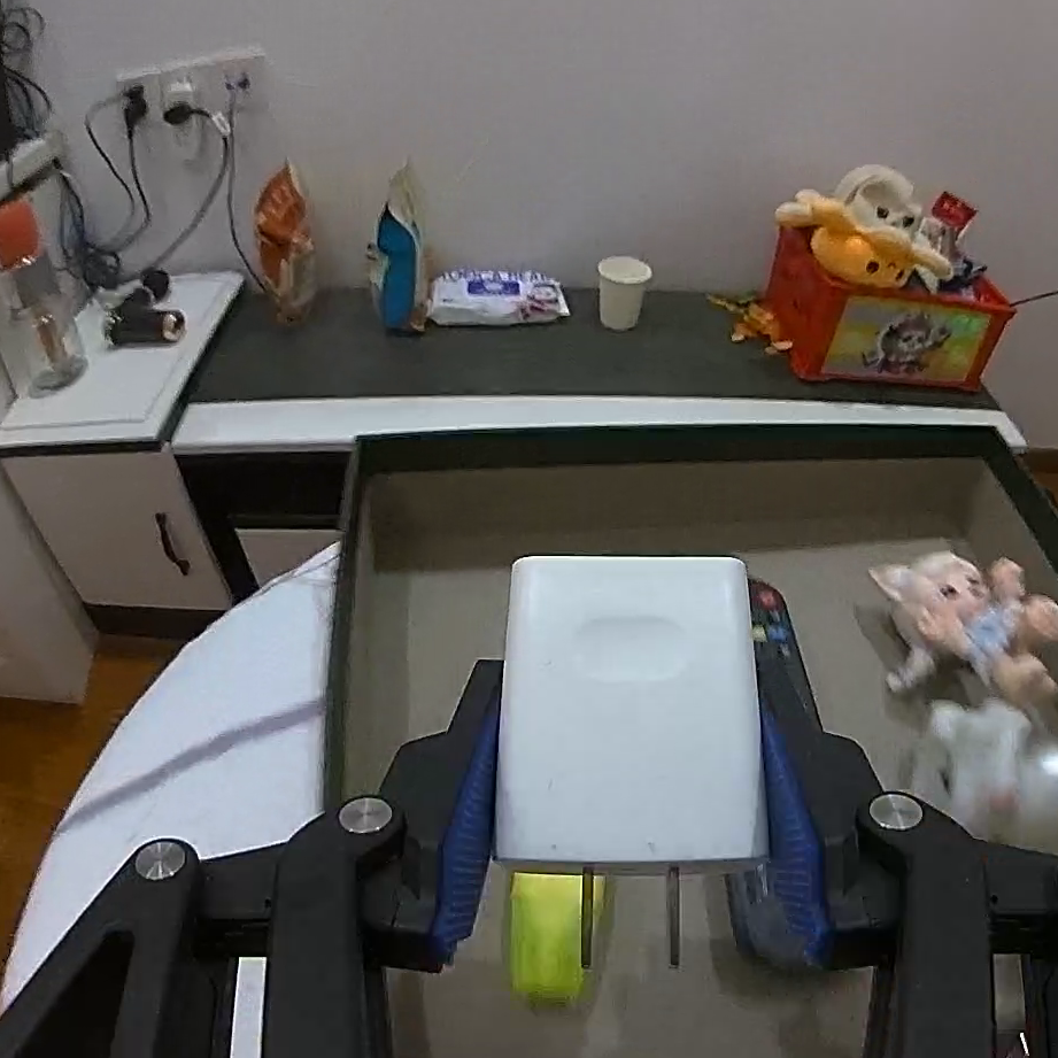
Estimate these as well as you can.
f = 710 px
Q1. I want a half-size crop that includes the small doll at (973,622). Which half do I discard, right or left?
A1. left

Q2. If the robot must leave behind whichever item appears nearer the top of the photo, which of the white plush toy at (996,759) or the wipes pack at (502,300) does it take?
A2. the white plush toy

Q3. Between the claim that the white rectangular charger block at (634,719) is further left than the white plush toy at (996,759) and the claim that the white plush toy at (996,759) is further left than the white rectangular charger block at (634,719), which is correct, the first claim or the second claim?
A3. the first claim

